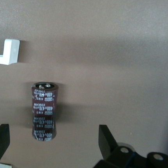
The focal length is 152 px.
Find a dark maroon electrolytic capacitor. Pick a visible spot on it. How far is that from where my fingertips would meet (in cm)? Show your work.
Where the fingertips would meet: pixel (54, 133), depth ≈ 16.4 cm
Dark maroon electrolytic capacitor: pixel (43, 111), depth ≈ 16.2 cm
Forward = object depth - fingertip depth = 16.2 - 16.4 = -0.2 cm
Right of the fingertips ≈ -1.1 cm
Down from the fingertips ≈ -2.4 cm
Straight-line distance = √(forward² + right² + down²) = √((-0.2)² + (-1.1)² + (-2.4)²) = 2.6 cm
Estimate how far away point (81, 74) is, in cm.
17.9
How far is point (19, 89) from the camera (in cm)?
18.4
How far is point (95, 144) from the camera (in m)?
0.205
